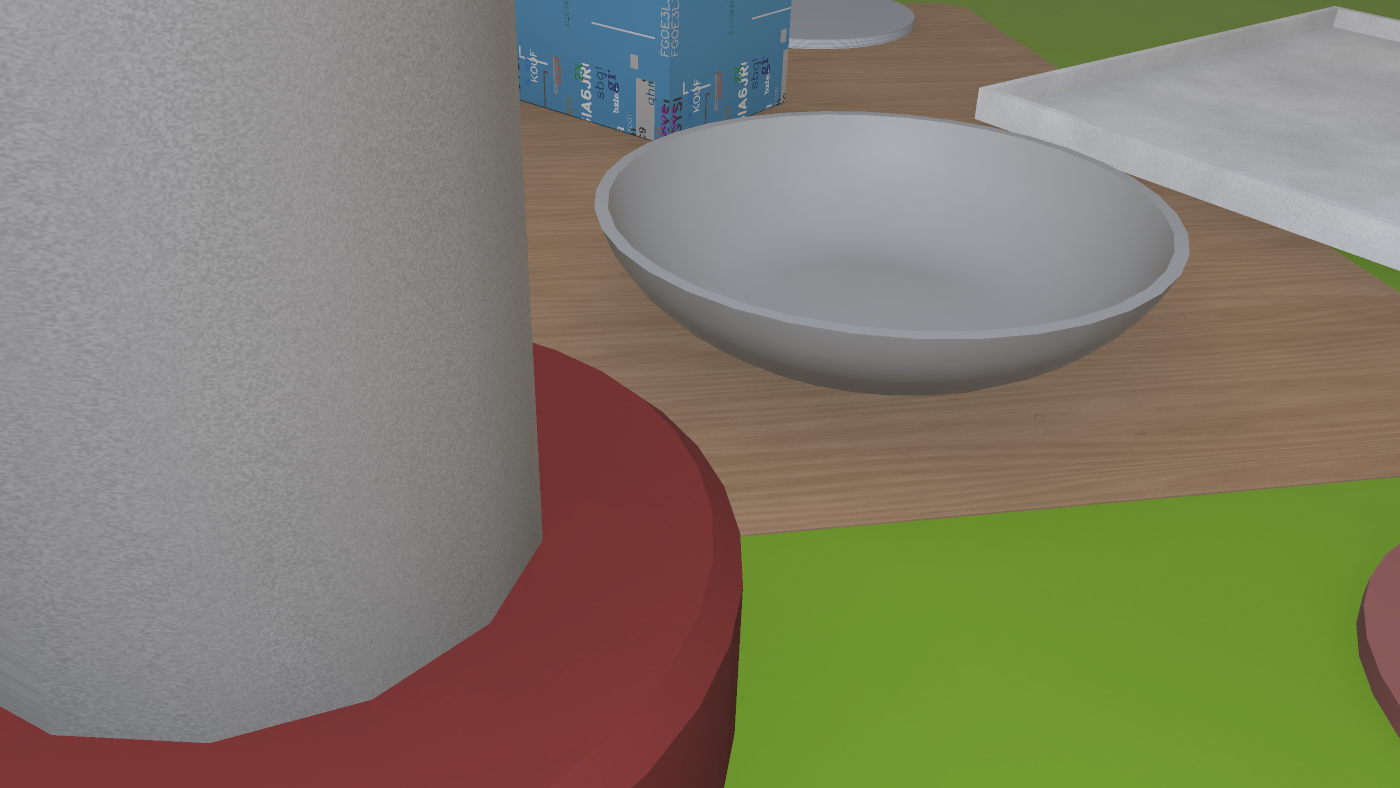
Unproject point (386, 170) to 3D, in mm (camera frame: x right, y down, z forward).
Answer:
(-28, -20, 108)

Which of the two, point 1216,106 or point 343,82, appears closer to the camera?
point 343,82

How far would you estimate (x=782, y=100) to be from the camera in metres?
0.432

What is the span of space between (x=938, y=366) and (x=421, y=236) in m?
0.130

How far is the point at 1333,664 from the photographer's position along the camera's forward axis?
19.1 cm

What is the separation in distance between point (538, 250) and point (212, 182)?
0.727 feet

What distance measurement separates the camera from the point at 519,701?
13.2 centimetres

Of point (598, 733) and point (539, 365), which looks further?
point (539, 365)

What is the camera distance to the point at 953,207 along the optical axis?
1.042ft

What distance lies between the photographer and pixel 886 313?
0.283 m

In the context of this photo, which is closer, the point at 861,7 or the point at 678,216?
the point at 678,216

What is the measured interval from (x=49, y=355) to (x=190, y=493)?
1.7cm

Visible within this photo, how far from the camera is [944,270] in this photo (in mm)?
305

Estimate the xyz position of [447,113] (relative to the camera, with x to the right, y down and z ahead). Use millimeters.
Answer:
(-23, -26, 111)

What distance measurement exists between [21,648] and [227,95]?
0.063 meters

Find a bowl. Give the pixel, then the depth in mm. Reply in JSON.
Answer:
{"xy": [889, 247], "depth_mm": 315}

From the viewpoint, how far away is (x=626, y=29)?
0.383m

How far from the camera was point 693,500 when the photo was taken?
0.165 metres
